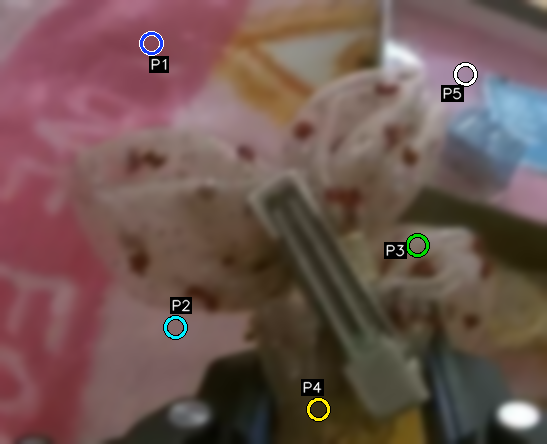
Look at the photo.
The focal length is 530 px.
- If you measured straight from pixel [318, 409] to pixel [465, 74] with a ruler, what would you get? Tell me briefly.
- A straight line from pixel [318, 409] to pixel [465, 74] would be 294 millimeters long.
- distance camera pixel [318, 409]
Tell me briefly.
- The estimated depth of pixel [318, 409] from the camera is 92 millimeters.
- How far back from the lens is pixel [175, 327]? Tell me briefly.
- The camera sees pixel [175, 327] at a depth of 194 millimeters.
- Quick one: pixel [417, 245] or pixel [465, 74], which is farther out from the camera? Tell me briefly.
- Of the two, pixel [465, 74] and pixel [417, 245], the farther is pixel [465, 74].
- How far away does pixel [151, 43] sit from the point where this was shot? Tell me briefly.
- The distance between the lens and pixel [151, 43] is 290 millimeters.
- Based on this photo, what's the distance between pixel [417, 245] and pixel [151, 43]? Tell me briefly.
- The distance from pixel [417, 245] to pixel [151, 43] is 241 millimeters.
